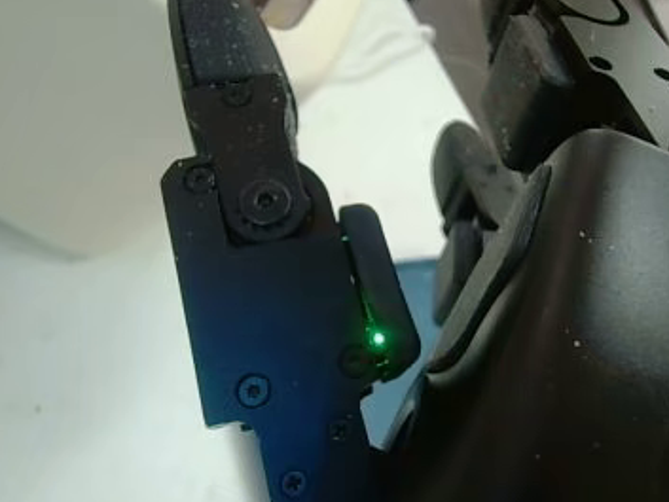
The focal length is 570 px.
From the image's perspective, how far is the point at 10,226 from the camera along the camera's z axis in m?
0.269

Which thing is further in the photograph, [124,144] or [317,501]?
[124,144]

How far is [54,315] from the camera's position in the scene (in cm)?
26.7

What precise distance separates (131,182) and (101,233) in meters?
0.037

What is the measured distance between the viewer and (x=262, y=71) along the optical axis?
87mm

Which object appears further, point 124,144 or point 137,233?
point 137,233

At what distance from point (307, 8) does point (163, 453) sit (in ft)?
0.673

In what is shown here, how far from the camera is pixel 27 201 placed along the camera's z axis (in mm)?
238

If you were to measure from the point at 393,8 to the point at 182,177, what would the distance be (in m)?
0.575

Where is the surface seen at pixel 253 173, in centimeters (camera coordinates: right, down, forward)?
(-1.1, -1.1, 8.1)

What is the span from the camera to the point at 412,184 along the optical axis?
50.4 cm

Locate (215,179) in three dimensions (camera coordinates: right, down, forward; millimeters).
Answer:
(-16, -10, 81)

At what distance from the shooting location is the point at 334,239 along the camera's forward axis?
0.079 m

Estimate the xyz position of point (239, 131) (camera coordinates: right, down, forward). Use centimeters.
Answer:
(-1.3, -1.7, 8.4)

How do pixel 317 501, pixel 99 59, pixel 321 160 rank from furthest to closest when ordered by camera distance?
pixel 321 160 → pixel 99 59 → pixel 317 501

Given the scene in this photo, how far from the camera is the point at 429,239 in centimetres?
48.2

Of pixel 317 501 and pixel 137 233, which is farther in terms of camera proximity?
pixel 137 233

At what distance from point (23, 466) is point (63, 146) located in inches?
5.05

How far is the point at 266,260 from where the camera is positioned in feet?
0.255

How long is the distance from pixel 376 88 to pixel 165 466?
37.0cm

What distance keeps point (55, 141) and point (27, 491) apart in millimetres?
137

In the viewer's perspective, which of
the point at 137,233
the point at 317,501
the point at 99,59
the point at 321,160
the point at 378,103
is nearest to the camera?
the point at 317,501

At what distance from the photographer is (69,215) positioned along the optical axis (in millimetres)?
237
